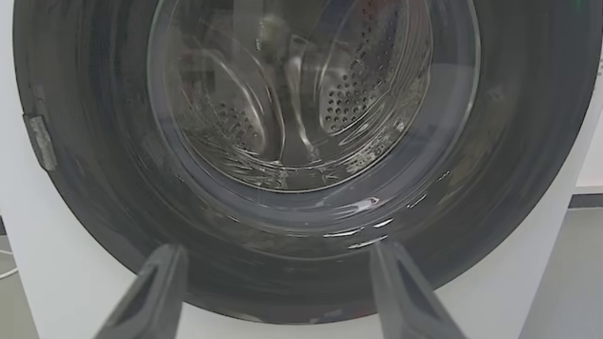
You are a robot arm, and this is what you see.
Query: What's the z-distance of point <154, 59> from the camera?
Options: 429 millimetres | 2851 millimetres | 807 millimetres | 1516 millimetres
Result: 429 millimetres
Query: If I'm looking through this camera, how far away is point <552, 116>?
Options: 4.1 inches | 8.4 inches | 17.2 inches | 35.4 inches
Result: 17.2 inches
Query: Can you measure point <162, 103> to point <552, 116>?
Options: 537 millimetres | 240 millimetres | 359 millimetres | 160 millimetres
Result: 359 millimetres
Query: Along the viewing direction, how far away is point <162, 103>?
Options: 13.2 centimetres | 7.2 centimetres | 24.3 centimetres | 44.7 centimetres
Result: 44.7 centimetres
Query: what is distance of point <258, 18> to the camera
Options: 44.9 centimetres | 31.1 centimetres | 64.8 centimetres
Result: 44.9 centimetres
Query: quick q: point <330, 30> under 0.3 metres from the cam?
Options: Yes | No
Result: No
